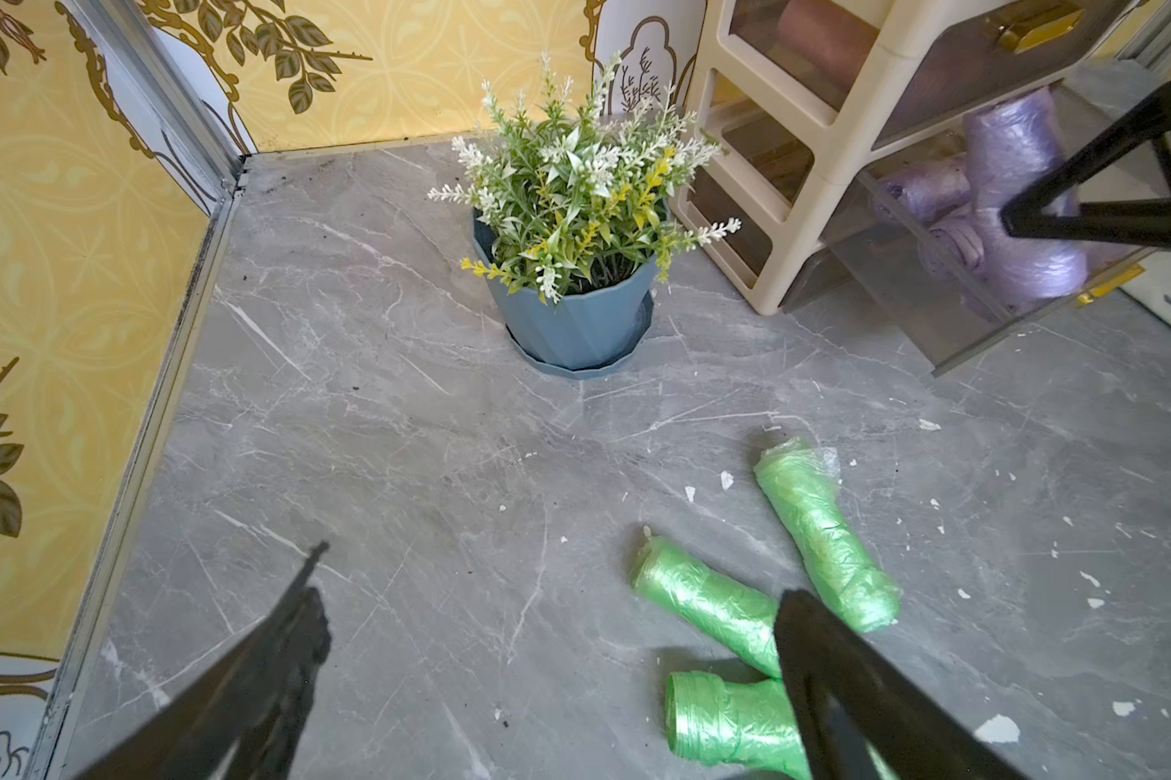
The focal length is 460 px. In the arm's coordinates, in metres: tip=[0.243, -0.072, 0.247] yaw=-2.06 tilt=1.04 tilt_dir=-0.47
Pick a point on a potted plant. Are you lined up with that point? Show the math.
Potted plant: pixel (573, 178)
Where the gripper would land if lowered straight down: (554, 653)
Error right in the picture ≈ 0.014 m
Error up in the picture ≈ 0.197 m
Picture right, in the arm's axes = (cos(yaw), sin(yaw)) = (cos(-2.06), sin(-2.06)) = (-0.470, -0.883)
Picture up, in the arm's axes = (-sin(yaw), cos(yaw)) = (0.883, -0.470)
Move = error right × picture right + error up × picture up = 0.014 × (-0.470, -0.883) + 0.197 × (0.883, -0.470) = (0.167, -0.105) m
Target = tip + move = (0.243, -0.072) + (0.167, -0.105) = (0.410, -0.177) m
Length of the move = √(0.167² + (-0.105)²) = 0.197 m
Lined up (within 0.02 m)? 0.197 ≥ 0.02, so no
